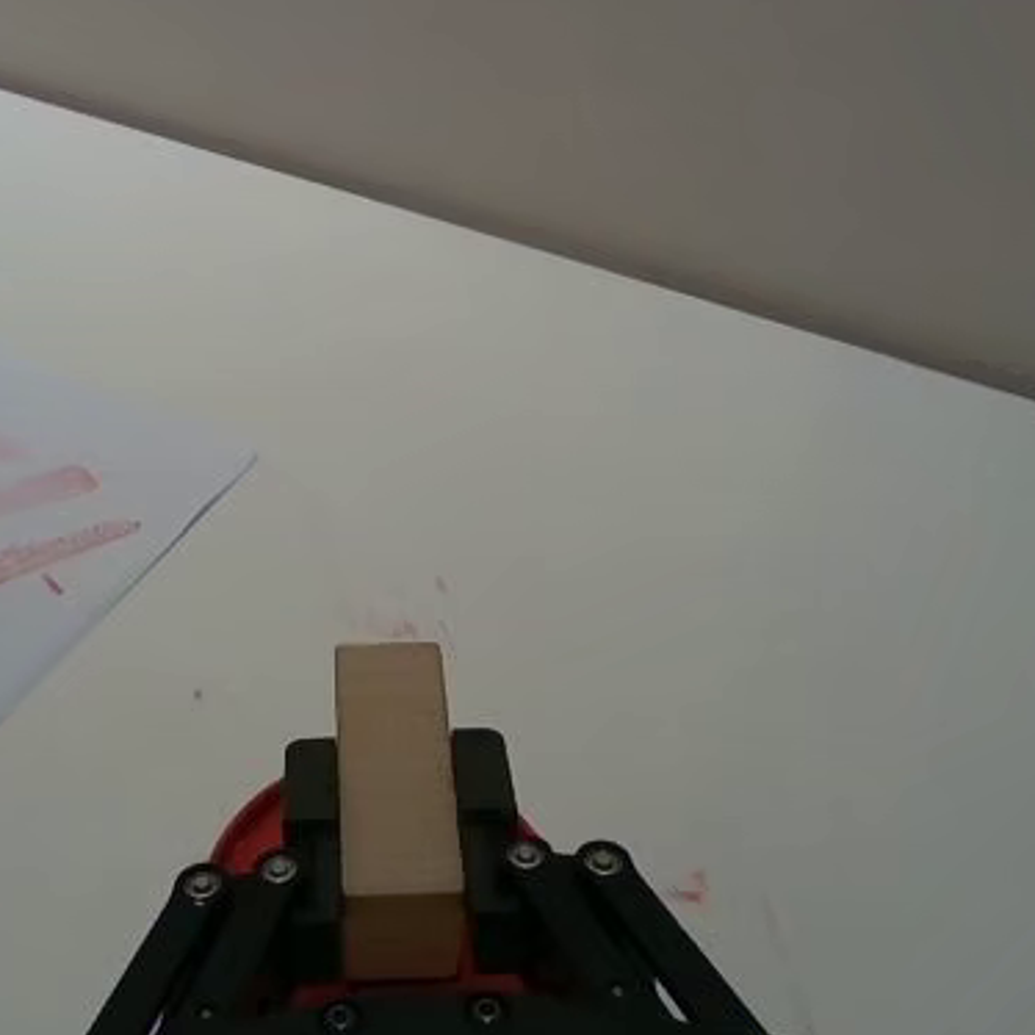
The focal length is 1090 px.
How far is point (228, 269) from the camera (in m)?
0.368
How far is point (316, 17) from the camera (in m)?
0.394
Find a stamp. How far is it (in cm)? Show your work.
Location: (397, 726)
Edges: (338, 814), (454, 809)
Apparent size = sqrt((454 - 338)**2 + (814 - 809)**2) = 116 px
Actual size ~ 1.6 cm
Depth = focal length * actual size / apparent size = 1090 * 1.6 / 116 = 15.0 cm
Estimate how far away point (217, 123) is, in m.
0.433
